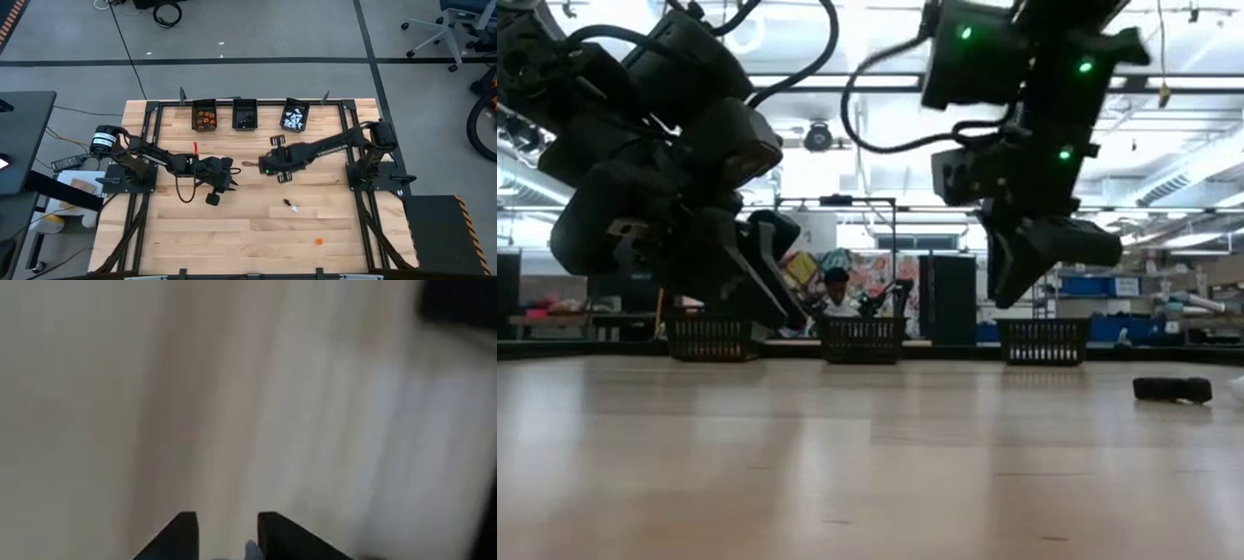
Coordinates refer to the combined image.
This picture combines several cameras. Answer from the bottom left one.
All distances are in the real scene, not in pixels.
direct distance the spot at (112, 409)–the spot at (23, 340): 3.6 cm
camera range to the spot at (372, 444): 24.6 cm
Euclidean distance the spot at (372, 444) to the spot at (11, 314): 18.4 cm
distance from camera to the spot at (428, 448): 28.1 cm
